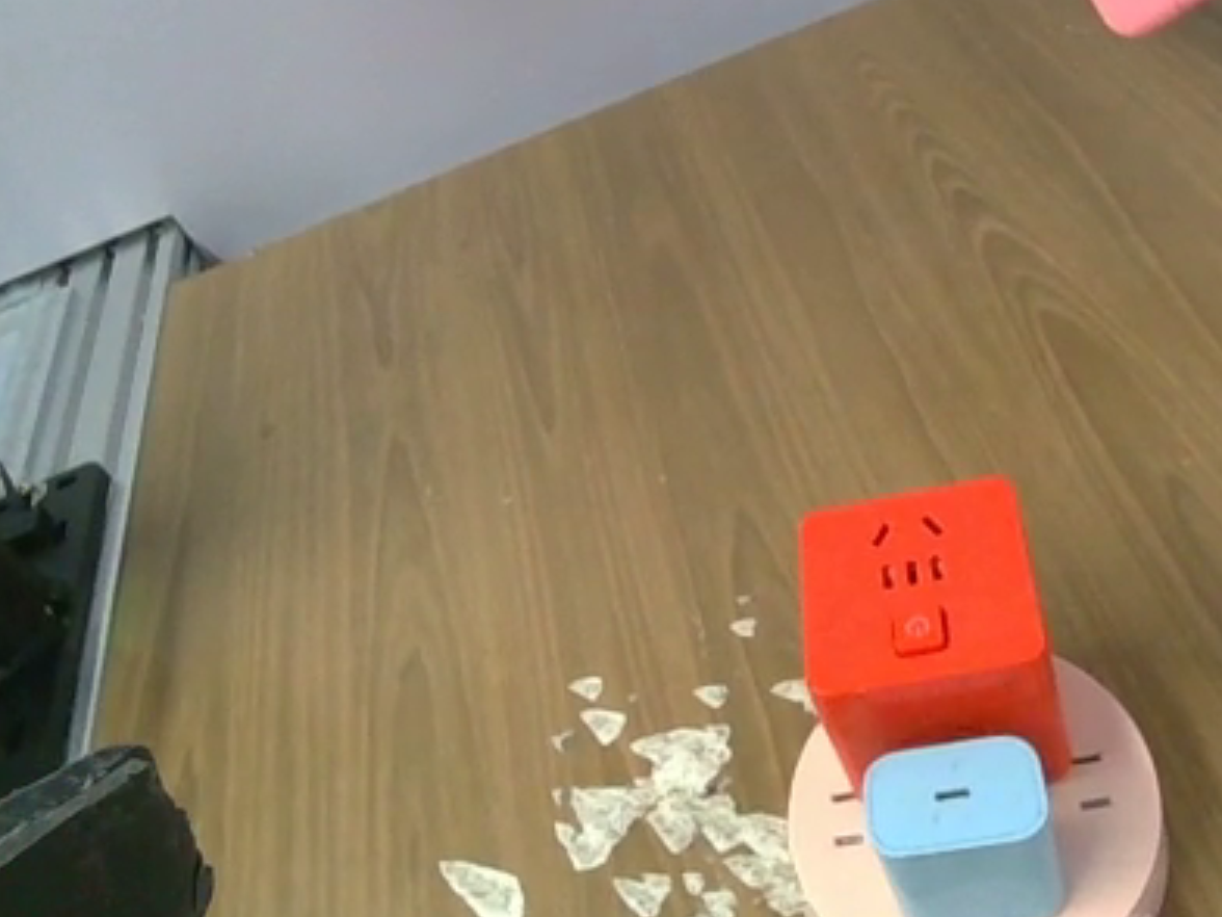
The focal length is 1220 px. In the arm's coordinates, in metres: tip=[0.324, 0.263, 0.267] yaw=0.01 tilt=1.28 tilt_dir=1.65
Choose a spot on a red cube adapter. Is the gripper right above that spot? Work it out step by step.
Red cube adapter: at (924, 628)
Spot straight below the gripper: below the image
Error right in the image ≈ 0.000 m
Error up in the image ≈ 0.128 m
Image right, in the arm's axes = (cos(yaw), sin(yaw)) = (cos(0.01), sin(0.01)) = (1.000, 0.010)
Image up, in the arm's axes = (-sin(yaw), cos(yaw)) = (-0.010, 1.000)
Move = error right · image right + error up · image up = 0.000 · (1.000, 0.010) + 0.128 · (-0.010, 1.000) = (-0.001, 0.128) m
Goal = tip + move = (0.324, 0.263) + (-0.001, 0.128) = (0.323, 0.391) m
Distance to move = √((-0.001)² + 0.128²) = 0.128 m
Lined up (within 0.02 m)? 0.128 ≥ 0.02, so no
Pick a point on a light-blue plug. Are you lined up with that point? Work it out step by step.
Light-blue plug: at (958, 815)
Spot straight below the gripper: below the image
Error right in the image ≈ 0.001 m
Error up in the image ≈ 0.089 m
Image right, in the arm's axes = (cos(yaw), sin(yaw)) = (cos(0.01), sin(0.01)) = (1.000, 0.010)
Image up, in the arm's axes = (-sin(yaw), cos(yaw)) = (-0.010, 1.000)
Move = error right · image right + error up · image up = 0.001 · (1.000, 0.010) + 0.089 · (-0.010, 1.000) = (0.000, 0.089) m
Goal = tip + move = (0.324, 0.263) + (0.000, 0.089) = (0.324, 0.352) m
Distance to move = √(0.000² + 0.089²) = 0.089 m
Lined up (within 0.02 m)? 0.089 ≥ 0.02, so no
